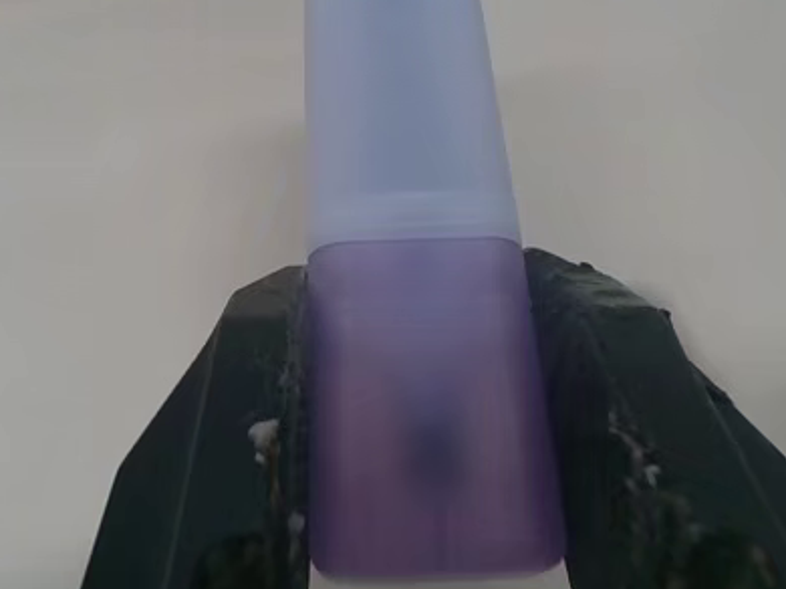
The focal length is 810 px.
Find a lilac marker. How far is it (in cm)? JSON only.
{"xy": [434, 477], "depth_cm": 7.9}
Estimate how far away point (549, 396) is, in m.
0.084
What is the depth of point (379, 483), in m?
0.079
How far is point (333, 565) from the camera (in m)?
0.076
